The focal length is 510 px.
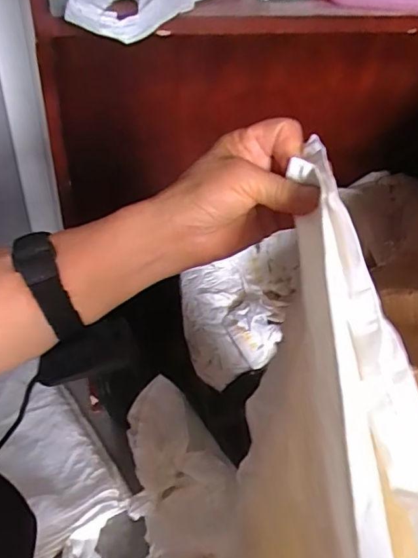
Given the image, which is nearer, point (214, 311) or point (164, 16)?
point (164, 16)

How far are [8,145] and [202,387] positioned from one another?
64.7 cm

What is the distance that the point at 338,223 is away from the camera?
11.73 inches

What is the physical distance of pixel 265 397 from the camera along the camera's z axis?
45.7 cm

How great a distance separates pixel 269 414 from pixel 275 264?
52.7 centimetres

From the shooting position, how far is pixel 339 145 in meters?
1.136

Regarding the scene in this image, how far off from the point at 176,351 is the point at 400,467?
23.92 inches

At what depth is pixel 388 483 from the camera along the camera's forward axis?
20.2cm

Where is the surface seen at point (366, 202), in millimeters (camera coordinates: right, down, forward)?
(320, -154, 1019)

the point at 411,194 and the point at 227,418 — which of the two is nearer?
the point at 227,418

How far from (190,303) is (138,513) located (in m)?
0.353

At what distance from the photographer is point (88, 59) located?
0.744 meters

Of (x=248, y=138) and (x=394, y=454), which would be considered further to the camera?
(x=248, y=138)

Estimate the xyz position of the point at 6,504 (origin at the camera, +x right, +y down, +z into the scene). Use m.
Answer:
(-0.143, 0.159, 0.366)

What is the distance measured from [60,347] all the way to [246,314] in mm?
561

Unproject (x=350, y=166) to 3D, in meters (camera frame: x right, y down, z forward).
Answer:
(0.336, -0.266, 1.195)

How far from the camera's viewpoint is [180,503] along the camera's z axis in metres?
0.702

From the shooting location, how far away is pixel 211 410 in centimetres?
77.4

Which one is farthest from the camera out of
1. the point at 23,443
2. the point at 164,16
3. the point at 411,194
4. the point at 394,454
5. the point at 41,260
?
the point at 411,194

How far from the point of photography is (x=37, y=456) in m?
0.734

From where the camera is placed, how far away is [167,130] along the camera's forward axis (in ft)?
3.334

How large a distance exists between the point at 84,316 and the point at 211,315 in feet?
1.799

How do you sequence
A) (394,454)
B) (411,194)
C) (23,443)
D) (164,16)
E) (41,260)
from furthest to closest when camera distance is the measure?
1. (411,194)
2. (23,443)
3. (164,16)
4. (41,260)
5. (394,454)
